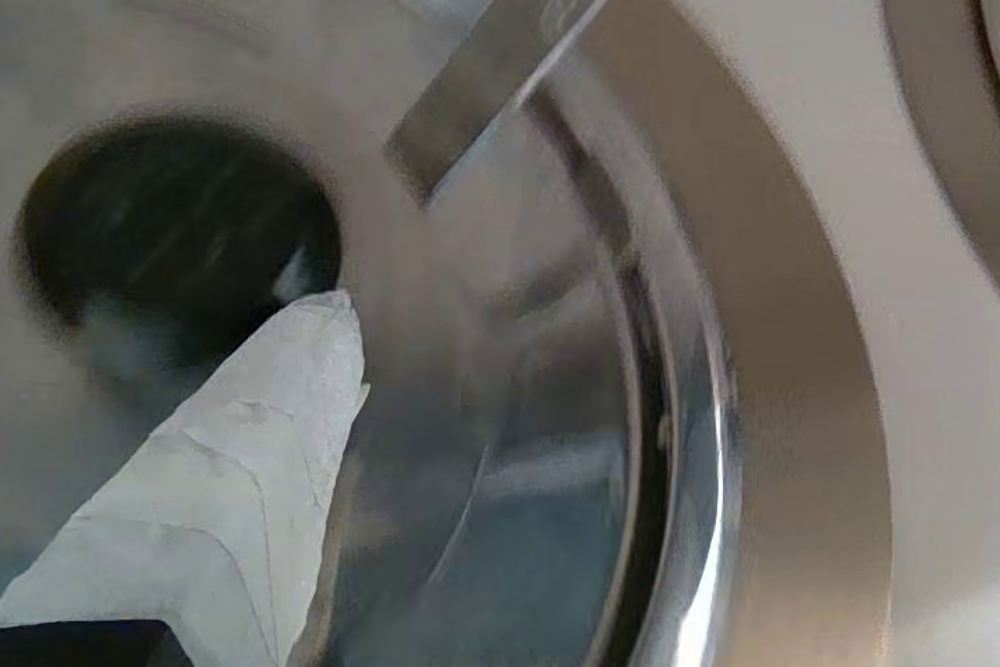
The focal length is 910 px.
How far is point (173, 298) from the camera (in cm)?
15.0
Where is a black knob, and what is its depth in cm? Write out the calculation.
Pixel: (167, 217)
Edges: (57, 325), (286, 153)
Apparent size = √((286 − 57)² + (325 − 153)²) = 286 px
Physical size ≈ 4.8 cm
Distance from the camera = focal length × physical size / apparent size = 910 × 4.8 / 286 = 15.3 cm
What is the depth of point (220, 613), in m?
0.086
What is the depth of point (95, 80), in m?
0.178
